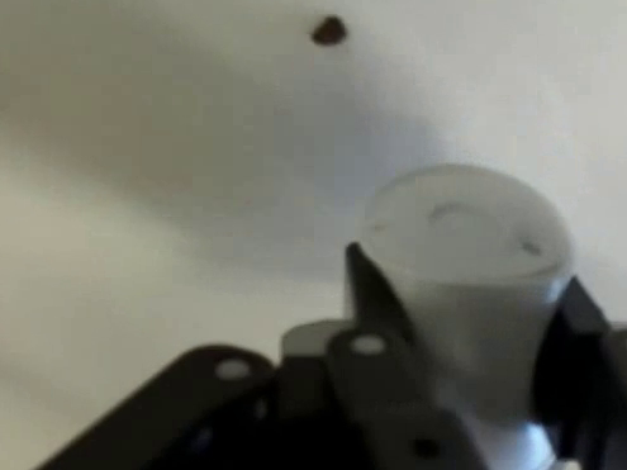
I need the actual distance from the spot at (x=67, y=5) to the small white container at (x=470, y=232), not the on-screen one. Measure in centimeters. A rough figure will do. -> ~8 centimeters.
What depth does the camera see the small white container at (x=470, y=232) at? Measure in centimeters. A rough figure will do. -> ~15 centimeters.
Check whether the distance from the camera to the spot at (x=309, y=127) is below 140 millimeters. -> No.
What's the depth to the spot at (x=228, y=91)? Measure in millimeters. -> ~170 millimeters.
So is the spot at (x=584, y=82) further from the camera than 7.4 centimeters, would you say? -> Yes.
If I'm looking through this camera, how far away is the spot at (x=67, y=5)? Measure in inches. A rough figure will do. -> ~6 inches.
